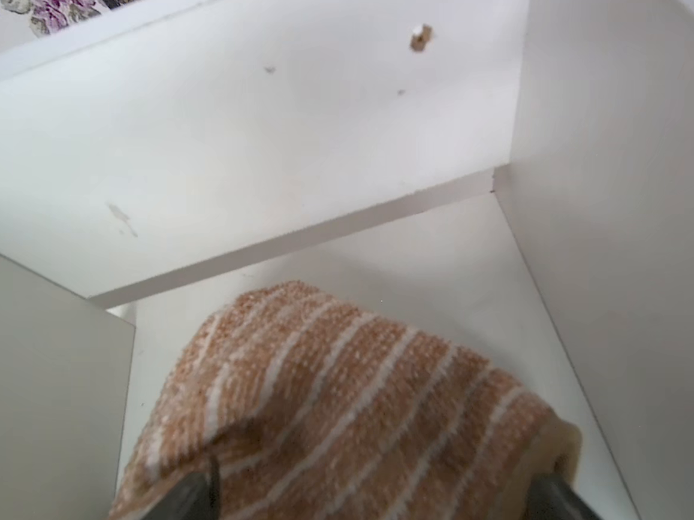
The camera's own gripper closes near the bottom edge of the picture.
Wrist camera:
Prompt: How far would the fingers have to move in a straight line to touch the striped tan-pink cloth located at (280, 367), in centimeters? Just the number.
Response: 3.8

